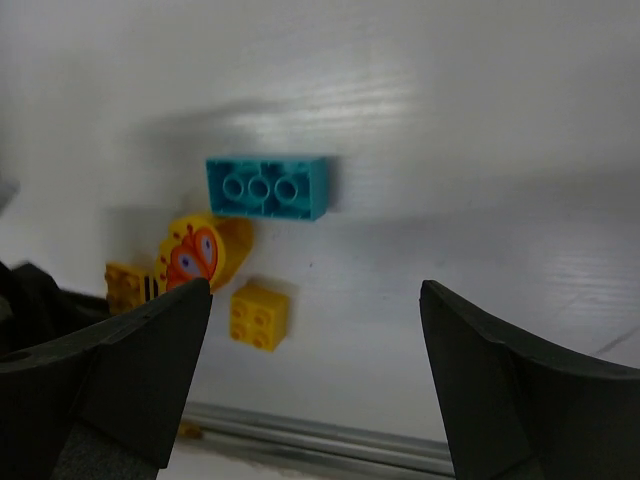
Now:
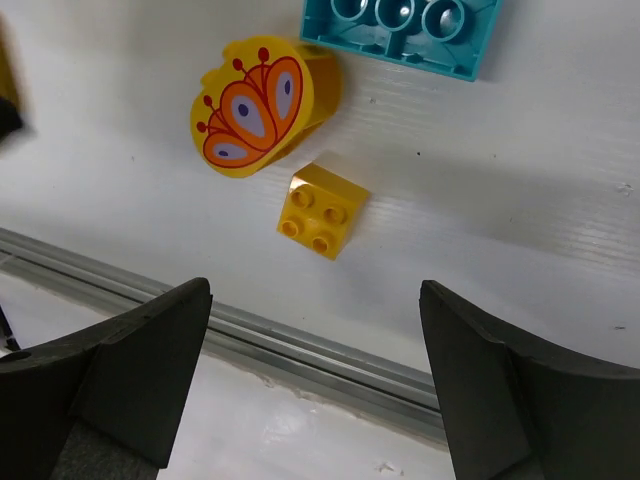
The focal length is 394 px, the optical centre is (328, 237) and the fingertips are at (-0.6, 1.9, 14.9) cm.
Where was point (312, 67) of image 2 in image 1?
[220, 229]
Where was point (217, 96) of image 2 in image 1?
[168, 256]
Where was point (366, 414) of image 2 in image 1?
out of view
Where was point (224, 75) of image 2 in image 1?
[170, 243]
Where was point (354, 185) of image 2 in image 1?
[276, 293]
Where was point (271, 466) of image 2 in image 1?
out of view
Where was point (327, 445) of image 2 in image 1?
out of view
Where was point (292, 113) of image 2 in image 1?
[214, 259]
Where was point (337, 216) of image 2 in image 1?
[263, 319]
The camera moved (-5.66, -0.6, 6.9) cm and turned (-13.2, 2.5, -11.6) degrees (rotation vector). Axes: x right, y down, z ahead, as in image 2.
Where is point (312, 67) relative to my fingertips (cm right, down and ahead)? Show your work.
Match in image 1: (220, 229)
Lens distortion: small
Corrected for the turn = (220, 229) rotated by (13.2, -2.5, 11.6) degrees = (210, 111)
Shift in x = 210 - 312 = -102 px
Pixels from centre = 210 - 328 = -118 px
Depth = (focal length · move right - pixels from centre · move ahead) / shift = (394 · (-5.66) - (-118) · 6.9) / (-102) = (-2230.04 - (-814.2)) / (-102) = -1415.84 / (-102) = 13.9 cm
Right of the camera = (x - centre x) · depth / focal length = (312 - 328) · 13.9 / 394 = -0.6 cm
Down from the camera = (y - centre y) · depth / focal length = (67 - 237) · 13.9 / 394 = -6.0 cm
Offset = (right, down, depth) - fingertips = (-0.6, -6.0, 13.9) - (-0.6, 1.9, 14.9) = (0.0, -7.9, -1.0) cm
Between the fingers? no
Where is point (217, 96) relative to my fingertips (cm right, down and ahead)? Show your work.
Match in image 1: (168, 256)
Lens distortion: small
Corrected for the turn = (168, 256) rotated by (13.2, -2.5, 11.6) degrees = (152, 128)
Shift in x = 152 - 217 = -65 px
Pixels from centre = 152 - 328 = -176 px
Depth = (focal length · move right - pixels from centre · move ahead) / shift = (394 · (-5.66) - (-176) · 6.9) / (-65) = (-2230.04 - (-1214.4)) / (-65) = -1015.64 / (-65) = 15.6 cm
Right of the camera = (x - centre x) · depth / focal length = (217 - 328) · 15.6 / 394 = -4.4 cm
Down from the camera = (y - centre y) · depth / focal length = (96 - 237) · 15.6 / 394 = -5.6 cm
Offset = (right, down, depth) - fingertips = (-4.4, -5.6, 15.6) - (-0.6, 1.9, 14.9) = (-3.8, -7.5, 0.7) cm
Between the fingers? no
